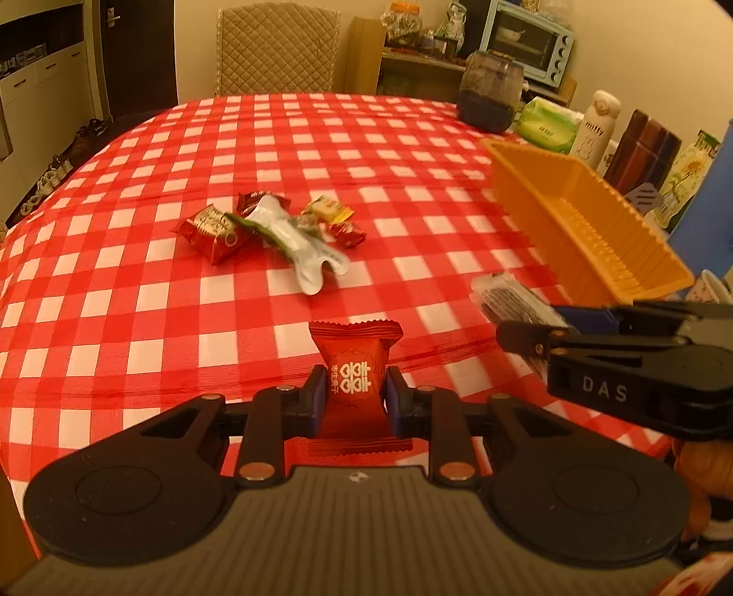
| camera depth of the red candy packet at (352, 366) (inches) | 5 |
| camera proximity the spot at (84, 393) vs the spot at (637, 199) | spot at (84, 393) |
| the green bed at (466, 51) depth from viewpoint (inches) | no green bed in view |
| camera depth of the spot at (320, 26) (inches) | 36 |
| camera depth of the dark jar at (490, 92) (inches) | 21 |
